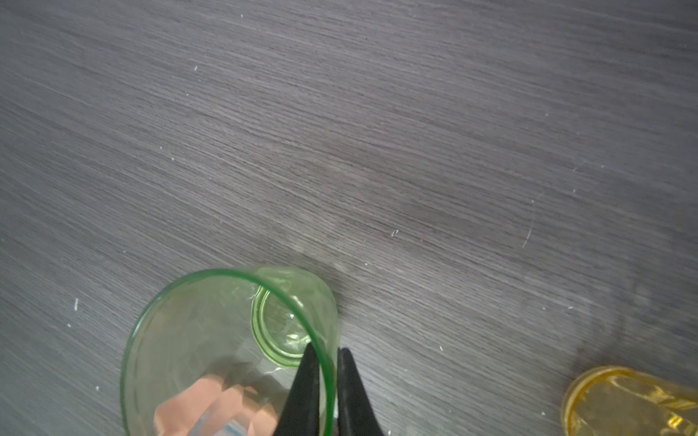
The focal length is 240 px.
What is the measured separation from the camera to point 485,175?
16.1 cm

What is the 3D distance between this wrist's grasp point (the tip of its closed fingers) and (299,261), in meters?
0.090

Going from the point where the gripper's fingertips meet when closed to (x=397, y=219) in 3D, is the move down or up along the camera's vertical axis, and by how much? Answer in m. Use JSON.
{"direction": "up", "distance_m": 0.050}

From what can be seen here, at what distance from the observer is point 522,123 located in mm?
159

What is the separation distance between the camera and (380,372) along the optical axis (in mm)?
165

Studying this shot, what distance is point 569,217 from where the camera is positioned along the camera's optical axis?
152 mm

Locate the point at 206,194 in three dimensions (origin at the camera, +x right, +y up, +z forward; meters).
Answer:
(-0.101, 0.019, 0.194)

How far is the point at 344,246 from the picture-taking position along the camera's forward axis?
174 millimetres

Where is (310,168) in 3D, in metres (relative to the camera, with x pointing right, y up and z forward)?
(-0.018, 0.036, 0.181)

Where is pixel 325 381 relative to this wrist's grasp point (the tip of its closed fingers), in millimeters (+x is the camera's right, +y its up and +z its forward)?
(-2, -1, -12)

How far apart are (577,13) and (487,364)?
218 millimetres

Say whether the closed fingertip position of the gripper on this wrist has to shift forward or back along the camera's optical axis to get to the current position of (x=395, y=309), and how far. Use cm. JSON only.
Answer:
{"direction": "forward", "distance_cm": 7.1}

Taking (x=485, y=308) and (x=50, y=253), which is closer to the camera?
(x=485, y=308)

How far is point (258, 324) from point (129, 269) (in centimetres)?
12.5

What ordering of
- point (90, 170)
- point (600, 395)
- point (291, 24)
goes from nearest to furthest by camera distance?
point (600, 395)
point (291, 24)
point (90, 170)

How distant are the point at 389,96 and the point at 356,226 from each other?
0.091 m

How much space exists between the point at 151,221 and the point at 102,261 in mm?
56

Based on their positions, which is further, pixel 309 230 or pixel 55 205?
pixel 55 205

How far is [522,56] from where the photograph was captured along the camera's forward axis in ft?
0.529

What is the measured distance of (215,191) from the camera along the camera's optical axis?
19.3cm

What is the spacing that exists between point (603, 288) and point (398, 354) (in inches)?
5.06

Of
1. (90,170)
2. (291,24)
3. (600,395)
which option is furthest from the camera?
(90,170)

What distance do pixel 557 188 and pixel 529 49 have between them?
88mm

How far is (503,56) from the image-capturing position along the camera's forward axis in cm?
16.3

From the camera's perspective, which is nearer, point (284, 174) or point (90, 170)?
point (284, 174)

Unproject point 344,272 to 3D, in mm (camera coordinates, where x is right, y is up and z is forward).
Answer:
(7, -35, 173)

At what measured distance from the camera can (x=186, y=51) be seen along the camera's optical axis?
0.670 feet
